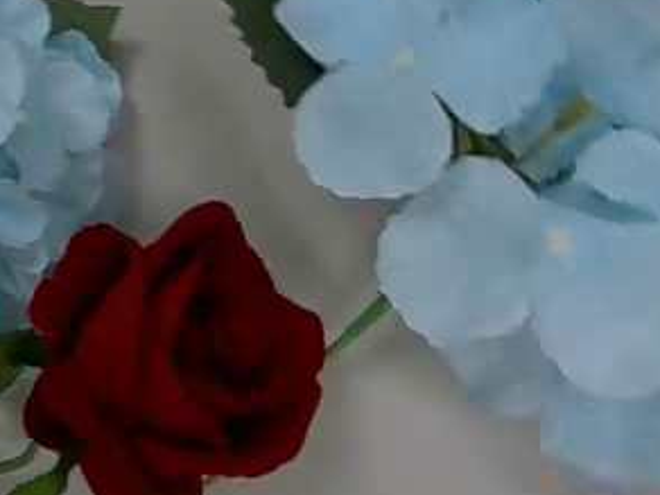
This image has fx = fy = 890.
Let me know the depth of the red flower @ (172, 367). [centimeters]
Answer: 23.0 centimeters
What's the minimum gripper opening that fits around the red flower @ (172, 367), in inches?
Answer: 3.3 inches
